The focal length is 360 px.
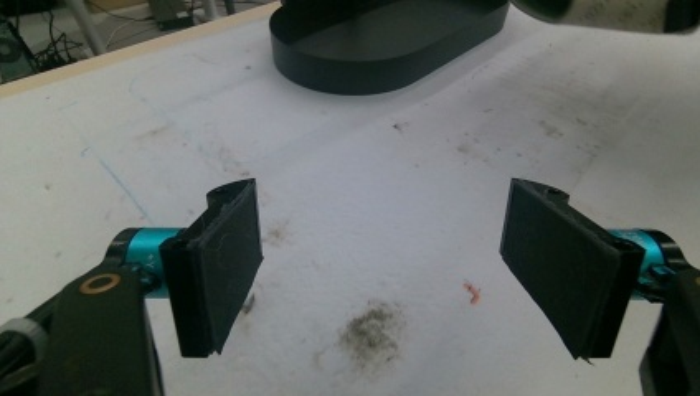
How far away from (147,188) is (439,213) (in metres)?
0.18

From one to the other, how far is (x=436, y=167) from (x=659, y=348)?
178 mm

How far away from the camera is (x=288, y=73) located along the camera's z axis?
30.7 centimetres

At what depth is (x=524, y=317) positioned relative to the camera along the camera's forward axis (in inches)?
6.60

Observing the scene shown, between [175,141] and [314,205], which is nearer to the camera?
[314,205]

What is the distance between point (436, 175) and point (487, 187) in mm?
33

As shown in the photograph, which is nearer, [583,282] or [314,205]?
[583,282]

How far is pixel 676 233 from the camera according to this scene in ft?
0.67

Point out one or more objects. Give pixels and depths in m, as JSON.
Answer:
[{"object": "tray", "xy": [388, 42], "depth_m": 0.368}]

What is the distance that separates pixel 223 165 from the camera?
0.23 metres

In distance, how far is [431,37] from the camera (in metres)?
0.38

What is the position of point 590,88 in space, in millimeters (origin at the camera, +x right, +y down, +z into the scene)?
(213, -98, 315)

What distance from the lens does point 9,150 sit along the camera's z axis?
0.24 m

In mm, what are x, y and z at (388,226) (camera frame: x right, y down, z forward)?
(22, 16, 203)

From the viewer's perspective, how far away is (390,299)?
0.567 feet

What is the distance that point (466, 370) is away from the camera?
15.1 cm

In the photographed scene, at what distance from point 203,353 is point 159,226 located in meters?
0.15

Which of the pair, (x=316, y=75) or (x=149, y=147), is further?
(x=316, y=75)
